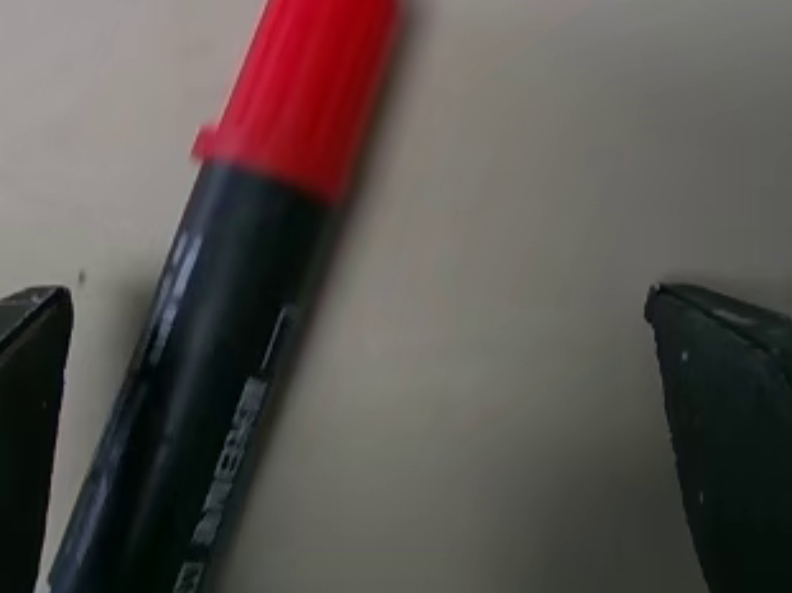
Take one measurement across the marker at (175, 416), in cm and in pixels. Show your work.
True size ≈ 1.7 cm
Edge pixels: (118, 396), (253, 444)
Size in pixels = √((253 - 118)² + (444 - 396)²) = 143 px
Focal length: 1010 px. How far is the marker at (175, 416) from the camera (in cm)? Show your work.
Depth = focal length × true size / size in pixels = 1010 × 1.7 / 143 = 12.0 cm
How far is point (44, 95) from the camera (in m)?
0.14
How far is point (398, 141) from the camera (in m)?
0.13
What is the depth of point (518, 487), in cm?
11.9
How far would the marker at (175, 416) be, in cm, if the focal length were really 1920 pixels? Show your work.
Depth = focal length × true size / size in pixels = 1920 × 1.7 / 143 = 22.8 cm
